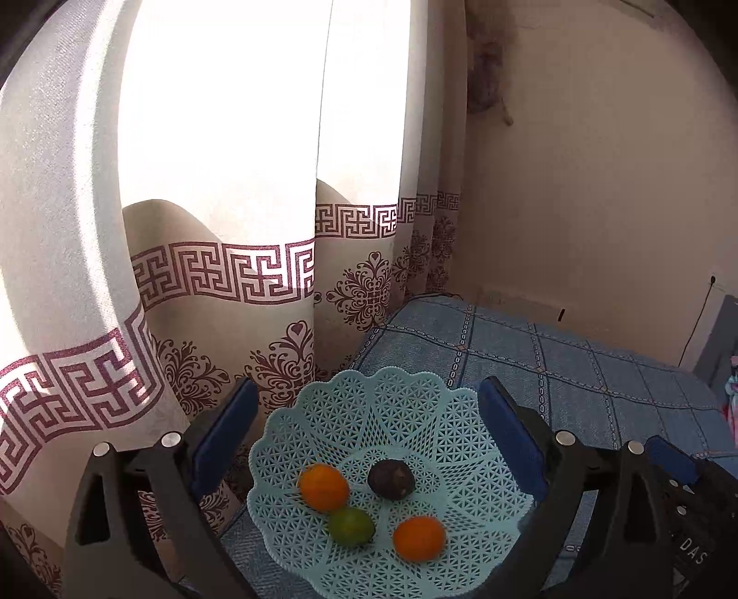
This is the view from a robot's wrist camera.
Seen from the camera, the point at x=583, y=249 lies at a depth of 95 cm.
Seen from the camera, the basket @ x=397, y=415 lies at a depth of 27 cm.
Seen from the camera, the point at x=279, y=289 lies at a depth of 22 cm.
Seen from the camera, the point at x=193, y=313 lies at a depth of 23 cm.
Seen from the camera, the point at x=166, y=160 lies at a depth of 16 cm.
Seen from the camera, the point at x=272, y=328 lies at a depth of 23 cm.
